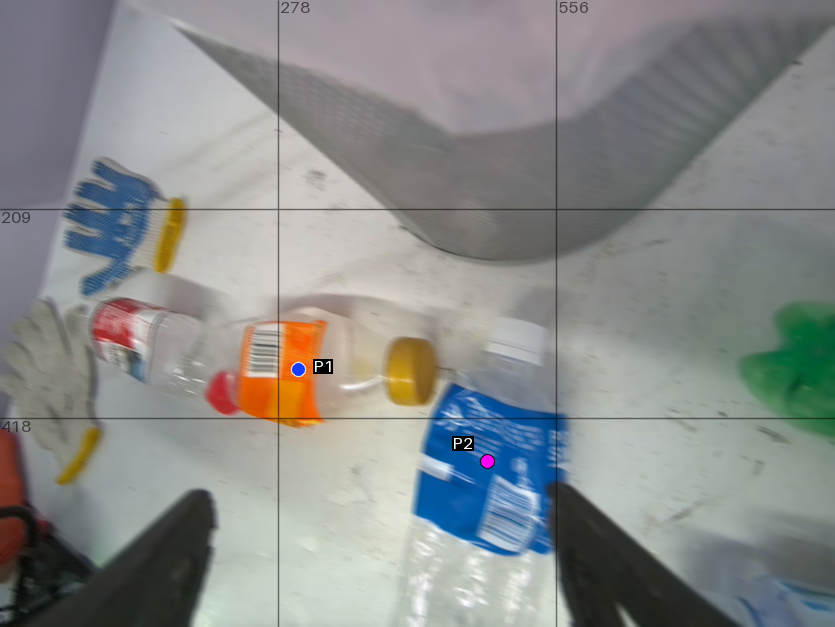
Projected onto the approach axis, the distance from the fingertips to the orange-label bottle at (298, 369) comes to 14.7 cm.
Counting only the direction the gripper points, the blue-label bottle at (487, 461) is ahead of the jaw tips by 6.7 cm.
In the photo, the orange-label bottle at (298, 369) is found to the left of the gripper.
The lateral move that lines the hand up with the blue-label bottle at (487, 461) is 6.0 cm to the right.
